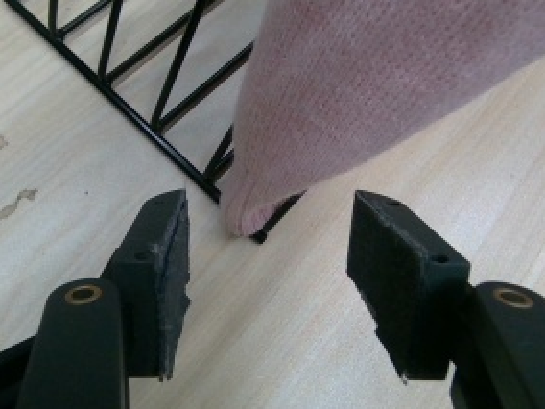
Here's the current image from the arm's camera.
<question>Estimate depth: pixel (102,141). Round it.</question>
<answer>Depth: 7 in.</answer>
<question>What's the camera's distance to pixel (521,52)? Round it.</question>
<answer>Maybe 3 in.</answer>
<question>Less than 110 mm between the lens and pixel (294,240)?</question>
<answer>Nope</answer>
